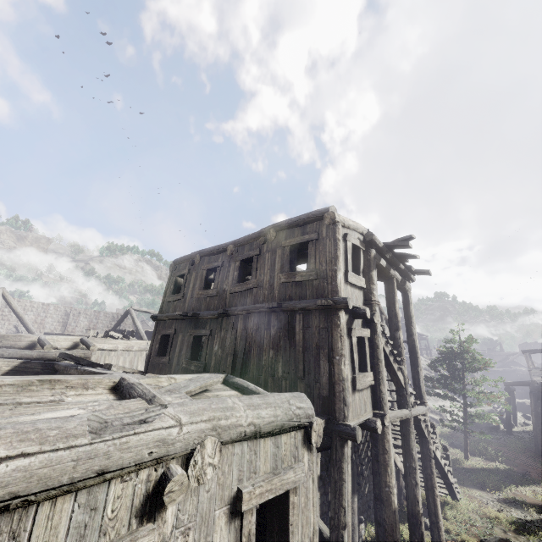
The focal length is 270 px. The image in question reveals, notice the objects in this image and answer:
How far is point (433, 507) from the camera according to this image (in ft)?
31.9

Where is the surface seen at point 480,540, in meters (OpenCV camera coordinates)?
(8.12, 10.44, 10.49)

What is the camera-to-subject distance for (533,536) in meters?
11.0

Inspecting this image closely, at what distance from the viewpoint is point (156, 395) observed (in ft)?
12.4

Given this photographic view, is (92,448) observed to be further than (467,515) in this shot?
No

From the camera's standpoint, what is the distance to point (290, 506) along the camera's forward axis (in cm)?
376

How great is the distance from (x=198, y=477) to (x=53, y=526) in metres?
1.21

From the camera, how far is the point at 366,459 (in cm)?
1094

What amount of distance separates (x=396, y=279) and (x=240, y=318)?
6.43 m

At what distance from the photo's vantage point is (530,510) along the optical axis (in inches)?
512

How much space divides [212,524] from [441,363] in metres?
22.4

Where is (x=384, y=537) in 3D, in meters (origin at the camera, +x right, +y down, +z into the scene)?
(2.76, 6.45, 6.57)

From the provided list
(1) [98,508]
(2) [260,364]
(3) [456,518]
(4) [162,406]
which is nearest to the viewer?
(1) [98,508]

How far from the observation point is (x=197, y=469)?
2.80 m

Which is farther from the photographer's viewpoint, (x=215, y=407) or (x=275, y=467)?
(x=275, y=467)

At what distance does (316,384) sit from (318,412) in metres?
0.62

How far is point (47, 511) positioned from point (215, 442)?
1.44m

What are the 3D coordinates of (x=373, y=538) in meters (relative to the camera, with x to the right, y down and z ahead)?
(3.72, 9.74, 9.88)

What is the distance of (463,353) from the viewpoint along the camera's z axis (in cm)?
1941

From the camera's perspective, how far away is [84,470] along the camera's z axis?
82.4 inches

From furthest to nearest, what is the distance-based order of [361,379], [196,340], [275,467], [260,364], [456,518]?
[456,518] → [196,340] → [260,364] → [361,379] → [275,467]

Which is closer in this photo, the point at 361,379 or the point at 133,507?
the point at 133,507

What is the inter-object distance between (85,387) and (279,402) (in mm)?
2877
